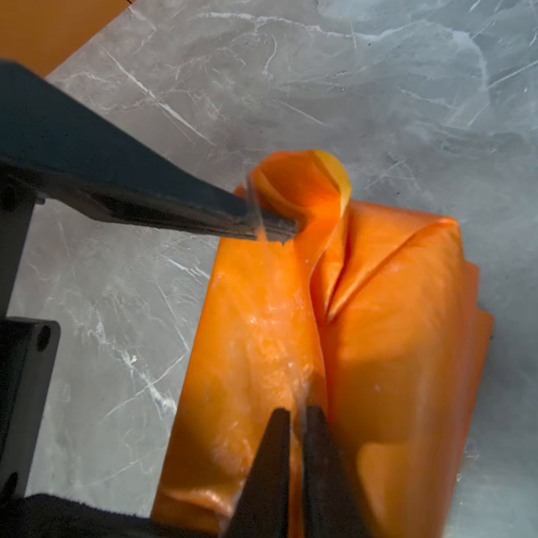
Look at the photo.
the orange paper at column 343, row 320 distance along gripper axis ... 0.014 m
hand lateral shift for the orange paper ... right 0.013 m
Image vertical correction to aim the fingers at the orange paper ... up
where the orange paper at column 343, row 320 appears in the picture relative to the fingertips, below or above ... above
